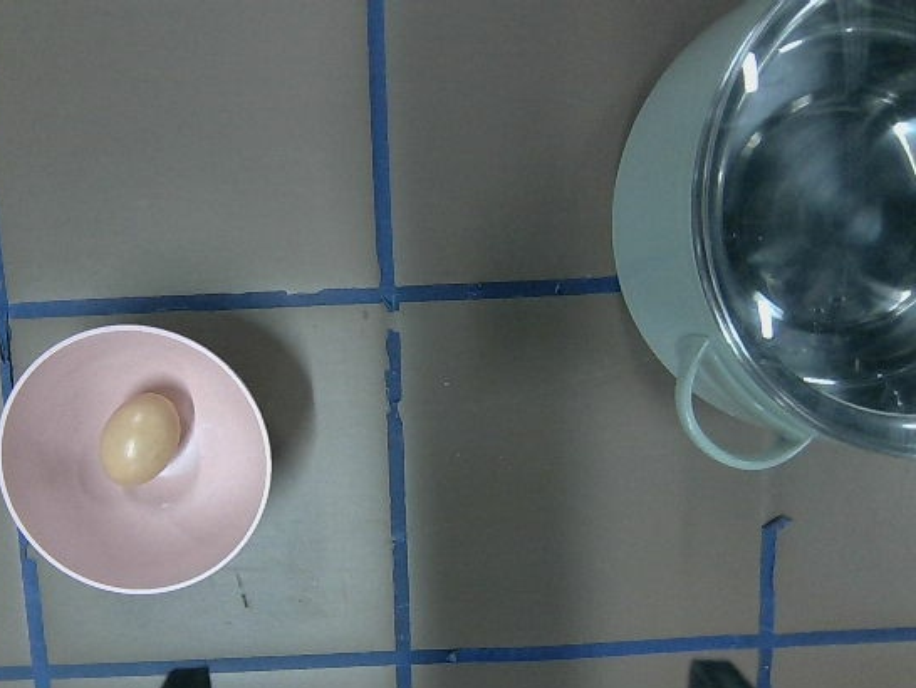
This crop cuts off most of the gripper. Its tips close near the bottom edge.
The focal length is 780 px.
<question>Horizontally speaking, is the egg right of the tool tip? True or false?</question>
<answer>False.</answer>
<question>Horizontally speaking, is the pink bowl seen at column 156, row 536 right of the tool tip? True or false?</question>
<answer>False.</answer>
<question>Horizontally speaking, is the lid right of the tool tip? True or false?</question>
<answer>True.</answer>
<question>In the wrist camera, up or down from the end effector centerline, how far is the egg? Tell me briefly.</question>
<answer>Target offset 10 mm up.</answer>
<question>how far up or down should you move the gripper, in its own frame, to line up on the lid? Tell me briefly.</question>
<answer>Shift 159 mm up to line up.</answer>
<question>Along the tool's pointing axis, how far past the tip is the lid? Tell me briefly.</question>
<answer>285 mm or so.</answer>
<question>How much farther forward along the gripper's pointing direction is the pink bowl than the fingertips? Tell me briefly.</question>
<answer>Around 305 mm forward.</answer>
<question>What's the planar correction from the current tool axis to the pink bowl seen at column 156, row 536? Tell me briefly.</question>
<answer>Move 152 mm left and 56 mm down.</answer>
